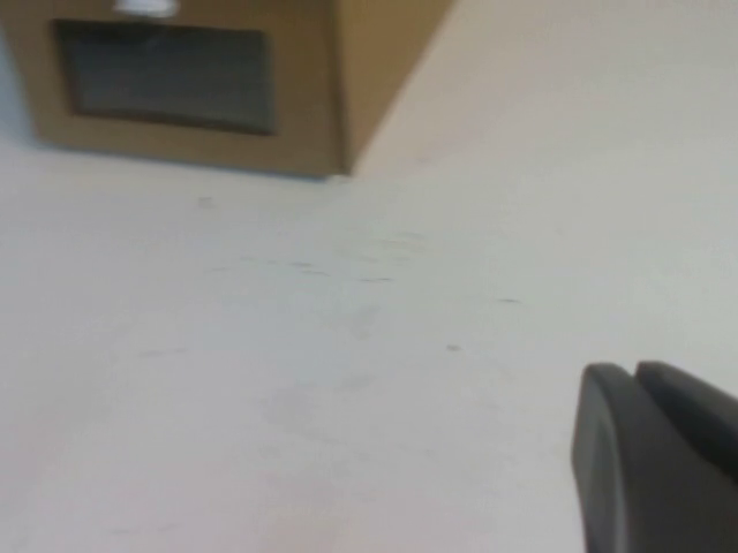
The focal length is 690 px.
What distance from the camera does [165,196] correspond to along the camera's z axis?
0.581m

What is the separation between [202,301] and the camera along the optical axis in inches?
19.36

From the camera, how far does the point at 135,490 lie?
1.277 feet

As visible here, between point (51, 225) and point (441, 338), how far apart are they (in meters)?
0.333

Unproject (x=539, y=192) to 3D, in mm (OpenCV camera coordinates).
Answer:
(140, -72, 545)

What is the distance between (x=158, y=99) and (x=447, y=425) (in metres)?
0.365

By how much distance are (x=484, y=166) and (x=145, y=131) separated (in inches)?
11.42

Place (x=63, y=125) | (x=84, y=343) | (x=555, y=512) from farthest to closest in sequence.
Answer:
(x=63, y=125) → (x=84, y=343) → (x=555, y=512)

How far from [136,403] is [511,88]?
442 millimetres

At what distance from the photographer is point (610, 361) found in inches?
16.76

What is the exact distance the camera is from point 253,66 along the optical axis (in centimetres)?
53.3

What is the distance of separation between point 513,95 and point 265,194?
0.253 metres

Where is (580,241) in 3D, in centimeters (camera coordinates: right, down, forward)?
(15.9, -3.1, 50.3)

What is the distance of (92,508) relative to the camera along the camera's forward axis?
0.383 m

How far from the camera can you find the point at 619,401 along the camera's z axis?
10.0 cm

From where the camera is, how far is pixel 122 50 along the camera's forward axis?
1.826 feet

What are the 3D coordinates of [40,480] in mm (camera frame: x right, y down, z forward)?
(-180, 112, 398)

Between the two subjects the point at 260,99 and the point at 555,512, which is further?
the point at 260,99

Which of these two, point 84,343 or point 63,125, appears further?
point 63,125

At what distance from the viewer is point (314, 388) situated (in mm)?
430

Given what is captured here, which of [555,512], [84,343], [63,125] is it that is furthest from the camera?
[63,125]

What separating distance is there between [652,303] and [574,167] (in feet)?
0.503
